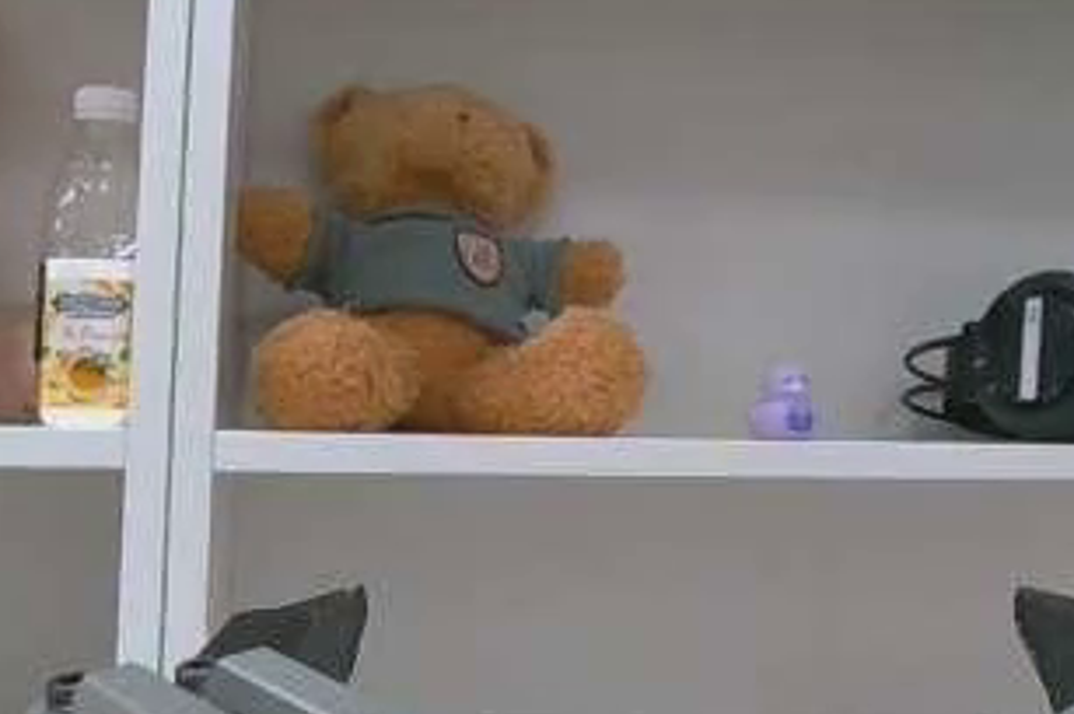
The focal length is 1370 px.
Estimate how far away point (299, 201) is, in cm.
77.5
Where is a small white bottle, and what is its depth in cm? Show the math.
Position in the image: (89, 274)
Opposite edges: (45, 255), (136, 258)
Size in pixels = √((136 − 45)² + (258 − 255)²) = 91 px
Physical size ≈ 4.3 cm
Depth = focal length × physical size / size in pixels = 1370 × 4.3 / 91 = 64.7 cm
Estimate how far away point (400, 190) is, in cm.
79.2
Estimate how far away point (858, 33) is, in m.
0.97
